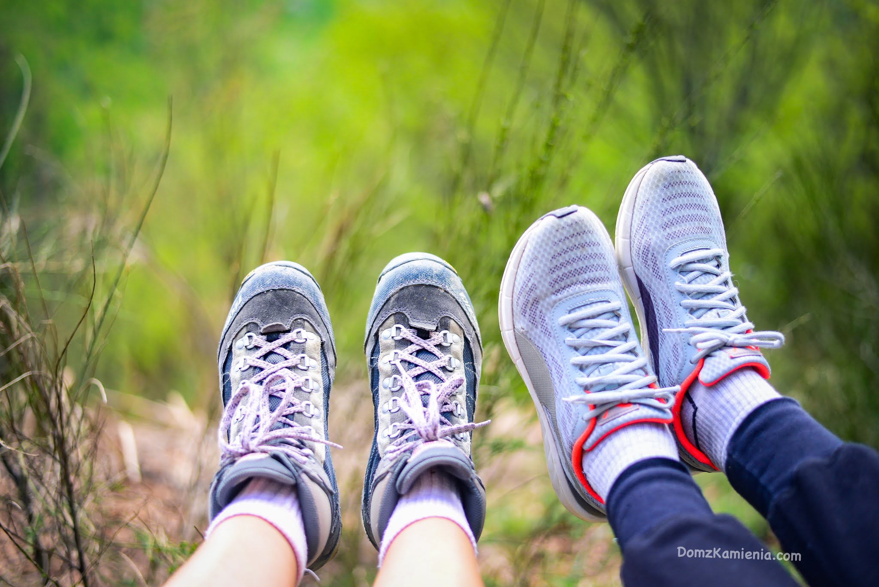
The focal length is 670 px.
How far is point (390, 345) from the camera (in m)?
0.553
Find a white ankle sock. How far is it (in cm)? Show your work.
Pixel: (722, 410)
Opposite edges: (692, 442), (758, 373)
Apparent size = √((758 - 692)² + (442 - 373)²) = 95 px
True size ≈ 6.6 cm
Distance from the camera = focal length × true size / apparent size = 670 × 6.6 / 95 = 46.5 cm
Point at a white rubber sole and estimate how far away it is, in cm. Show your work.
Pixel: (519, 363)
Opposite edges: (519, 238), (577, 516)
Apparent size = √((577 - 519)² + (516 - 238)²) = 284 px
True size ≈ 22.6 cm
Distance from the camera = focal length × true size / apparent size = 670 × 22.6 / 284 = 53.3 cm
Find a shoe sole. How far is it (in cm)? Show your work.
Pixel: (632, 277)
Opposite edges: (635, 174), (692, 472)
Apparent size = √((692 - 635)² + (472 - 174)²) = 303 px
True size ≈ 25.4 cm
Distance from the camera = focal length × true size / apparent size = 670 × 25.4 / 303 = 56.2 cm
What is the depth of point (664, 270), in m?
0.547
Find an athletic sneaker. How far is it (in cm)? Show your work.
Pixel: (685, 285)
Opposite edges: (656, 161), (714, 470)
Apparent size = √((714 - 656)² + (470 - 161)²) = 314 px
True size ≈ 25.6 cm
Distance from the camera = focal length × true size / apparent size = 670 × 25.6 / 314 = 54.6 cm
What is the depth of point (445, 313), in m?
0.555
